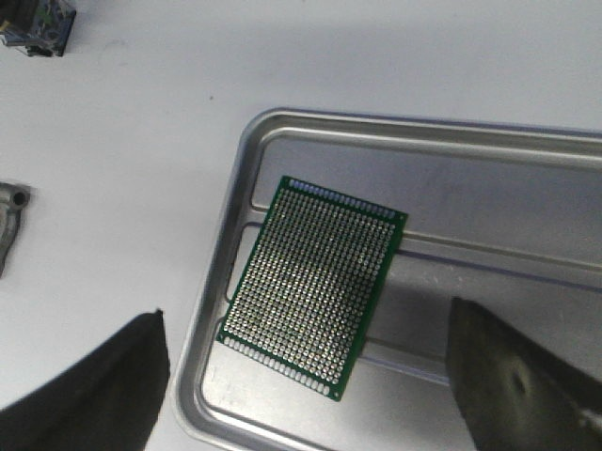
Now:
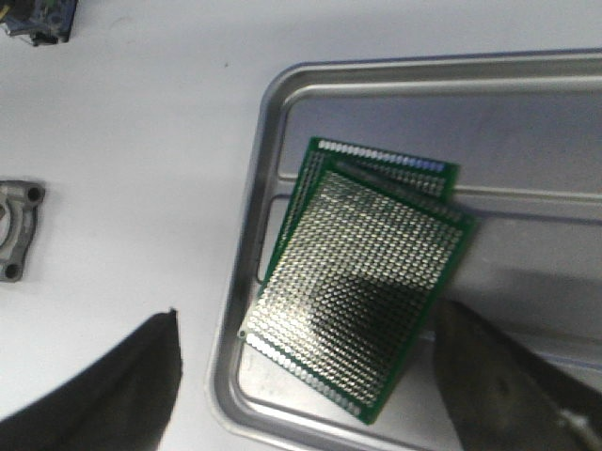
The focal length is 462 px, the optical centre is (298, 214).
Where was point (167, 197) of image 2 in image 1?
[148, 215]
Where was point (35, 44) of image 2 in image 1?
[30, 55]
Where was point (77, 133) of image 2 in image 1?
[65, 145]
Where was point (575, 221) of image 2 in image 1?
[499, 272]
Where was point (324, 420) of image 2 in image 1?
[274, 430]
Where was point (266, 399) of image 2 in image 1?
[226, 408]
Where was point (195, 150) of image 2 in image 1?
[177, 174]
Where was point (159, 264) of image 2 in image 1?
[135, 277]
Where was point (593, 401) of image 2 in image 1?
on the gripper
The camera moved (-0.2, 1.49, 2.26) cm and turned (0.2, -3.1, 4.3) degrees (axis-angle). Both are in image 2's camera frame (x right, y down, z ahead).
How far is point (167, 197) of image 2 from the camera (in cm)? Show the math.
Same point in image 1: (148, 215)
Lens distortion: small
Corrected for the turn = (148, 215) rotated by (-0.2, 3.1, -4.3) degrees = (176, 227)
Disparity in y = 227 - 197 = 30 px
Pixels from centre = 227 - 214 = 13 px
Depth = (focal length * move down - pixels from centre * move ahead) / disparity = (462 * 1.49 - 13 * 2.26) / 30 = (688.38 - 29.38) / 30 = 659 / 30 = 22.0 cm
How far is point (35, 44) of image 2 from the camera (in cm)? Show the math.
Same point in image 1: (30, 55)
Lens distortion: small
Corrected for the turn = (30, 55) rotated by (-0.2, 3.1, -4.3) degrees = (52, 80)
Disparity in y = 80 - 44 = 36 px
Pixels from centre = 80 - 214 = -134 px
Depth = (focal length * move down - pixels from centre * move ahead) / disparity = (462 * 1.49 - (-134) * 2.26) / 36 = (688.38 - (-302.84)) / 36 = 991.22 / 36 = 27.5 cm
